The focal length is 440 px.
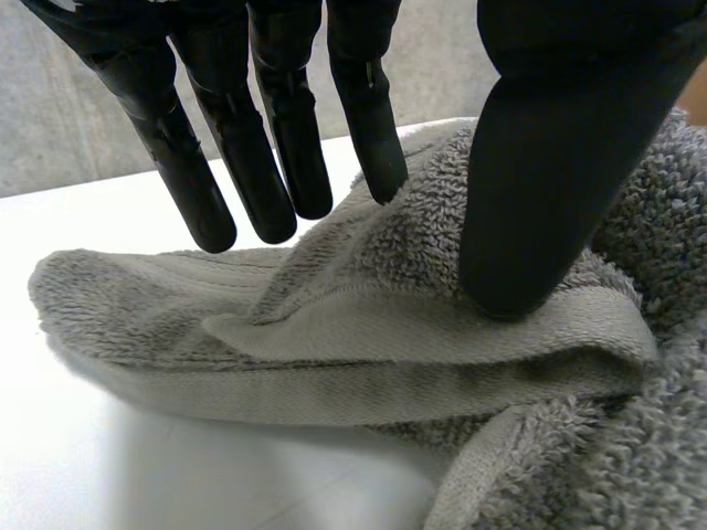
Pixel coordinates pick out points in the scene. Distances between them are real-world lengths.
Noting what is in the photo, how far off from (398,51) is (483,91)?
0.755 ft

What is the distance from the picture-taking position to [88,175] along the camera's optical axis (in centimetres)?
53.7

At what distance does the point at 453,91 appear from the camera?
815 millimetres

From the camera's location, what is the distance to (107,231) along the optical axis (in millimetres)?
382

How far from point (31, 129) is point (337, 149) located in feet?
1.23

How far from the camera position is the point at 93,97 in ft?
1.68

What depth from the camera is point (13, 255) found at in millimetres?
340

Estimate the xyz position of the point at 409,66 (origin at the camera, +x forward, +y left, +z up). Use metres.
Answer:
(0.742, -0.094, 0.347)

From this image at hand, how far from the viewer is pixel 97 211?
434 millimetres

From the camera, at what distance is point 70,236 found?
371mm

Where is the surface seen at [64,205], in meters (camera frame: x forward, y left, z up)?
(0.455, 0.307, 0.066)

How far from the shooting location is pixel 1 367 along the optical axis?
0.23 metres

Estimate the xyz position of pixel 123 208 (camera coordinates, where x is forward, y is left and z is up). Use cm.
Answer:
(43.8, 23.5, 6.2)

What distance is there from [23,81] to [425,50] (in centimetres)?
58.6

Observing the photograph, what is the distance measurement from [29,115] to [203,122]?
0.632 feet

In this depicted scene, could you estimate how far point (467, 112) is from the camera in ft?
2.80
